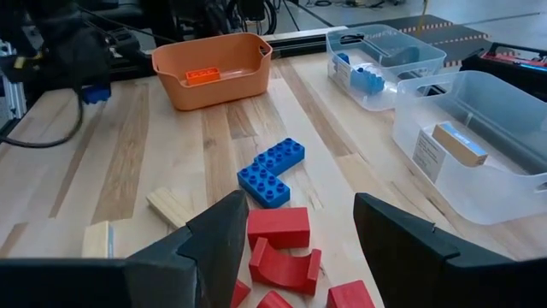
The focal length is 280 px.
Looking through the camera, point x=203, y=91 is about 47.6 cm away.
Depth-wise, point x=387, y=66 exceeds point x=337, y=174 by 24.1 cm.
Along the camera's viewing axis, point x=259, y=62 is 57.4 cm out.
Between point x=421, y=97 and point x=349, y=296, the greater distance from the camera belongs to point x=421, y=97.
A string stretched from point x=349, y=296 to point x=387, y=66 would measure 52.4 cm.
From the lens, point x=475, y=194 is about 28.0 cm away.
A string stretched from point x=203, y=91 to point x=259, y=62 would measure 15.4 cm.
